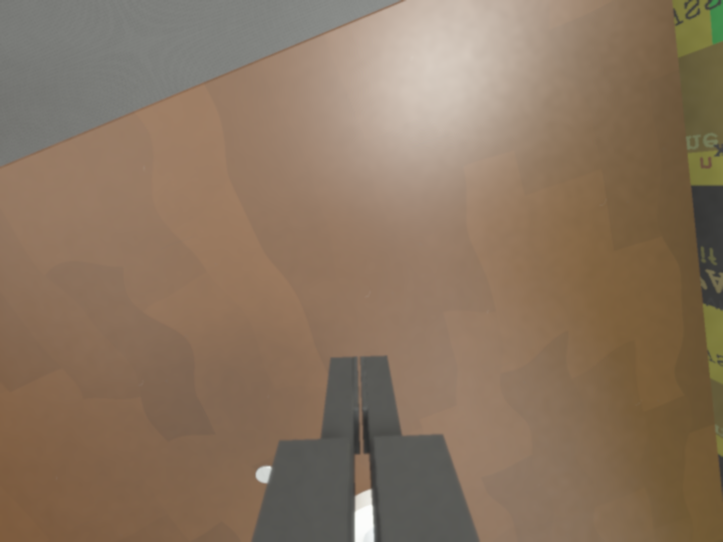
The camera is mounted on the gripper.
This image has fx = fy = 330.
Operator: How far back from the lens is the coin seen at column 263, row 473?
Robot: approximately 33.1 centimetres
Operator: How far back from the lens is the spot at column 143, row 519?
Robot: approximately 33.7 centimetres
Operator: How far back from the lens is the spot at column 389, row 169?
Robot: approximately 26.7 centimetres
Operator: How far back from the lens is the spot at column 139, row 100?
Robot: approximately 100.7 centimetres
Operator: How far back from the lens is the spot at column 566, row 207?
Robot: approximately 28.6 centimetres
